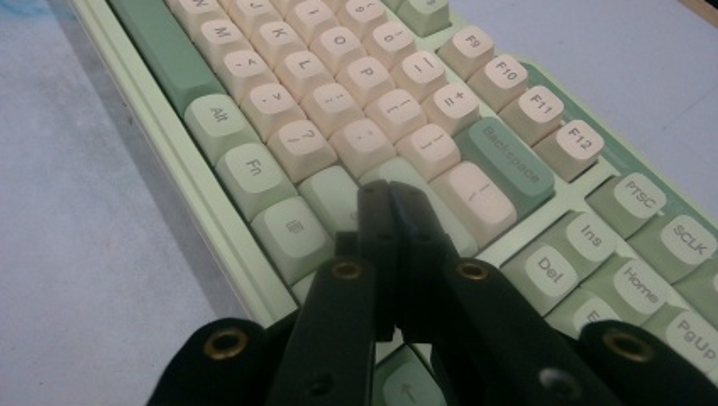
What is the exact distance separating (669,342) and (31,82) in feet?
0.79

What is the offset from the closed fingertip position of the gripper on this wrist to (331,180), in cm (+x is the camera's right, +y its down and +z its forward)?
(-1.7, -1.4, 0.1)

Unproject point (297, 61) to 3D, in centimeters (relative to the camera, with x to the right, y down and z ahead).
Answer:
(-2.3, -5.2, 13.6)

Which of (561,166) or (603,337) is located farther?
(561,166)

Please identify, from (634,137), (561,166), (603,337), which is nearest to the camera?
(603,337)

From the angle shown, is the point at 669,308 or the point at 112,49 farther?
the point at 112,49

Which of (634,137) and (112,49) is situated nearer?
(112,49)

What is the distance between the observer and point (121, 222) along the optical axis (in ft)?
0.41

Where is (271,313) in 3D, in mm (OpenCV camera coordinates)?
(-23, 30, 99)

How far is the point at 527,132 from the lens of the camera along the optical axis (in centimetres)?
13.7

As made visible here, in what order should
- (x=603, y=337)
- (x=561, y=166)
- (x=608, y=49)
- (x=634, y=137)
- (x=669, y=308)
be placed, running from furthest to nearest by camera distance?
(x=608, y=49), (x=634, y=137), (x=561, y=166), (x=669, y=308), (x=603, y=337)

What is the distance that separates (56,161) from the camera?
13.2 cm

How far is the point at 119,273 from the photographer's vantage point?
0.12m

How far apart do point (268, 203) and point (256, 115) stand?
3.3 cm

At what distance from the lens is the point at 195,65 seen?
0.424ft

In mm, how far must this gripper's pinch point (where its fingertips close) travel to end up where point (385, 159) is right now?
23

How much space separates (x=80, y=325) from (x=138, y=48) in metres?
0.10

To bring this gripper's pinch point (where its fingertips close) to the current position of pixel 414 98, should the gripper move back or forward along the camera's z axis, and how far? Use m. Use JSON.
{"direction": "forward", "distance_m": 0.023}

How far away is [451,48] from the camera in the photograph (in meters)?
0.15

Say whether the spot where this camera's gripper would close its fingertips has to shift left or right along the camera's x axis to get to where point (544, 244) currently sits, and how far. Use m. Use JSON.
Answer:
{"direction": "right", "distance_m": 0.050}

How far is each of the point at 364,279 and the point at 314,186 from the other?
50 mm

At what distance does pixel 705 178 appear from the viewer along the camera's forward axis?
0.20 meters

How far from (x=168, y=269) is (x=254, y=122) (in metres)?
0.06

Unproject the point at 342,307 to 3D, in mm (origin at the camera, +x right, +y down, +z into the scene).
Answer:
(-3, 18, 62)

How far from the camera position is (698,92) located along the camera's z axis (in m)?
0.23

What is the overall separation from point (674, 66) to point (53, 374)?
0.36m

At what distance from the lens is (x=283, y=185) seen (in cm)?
11.2
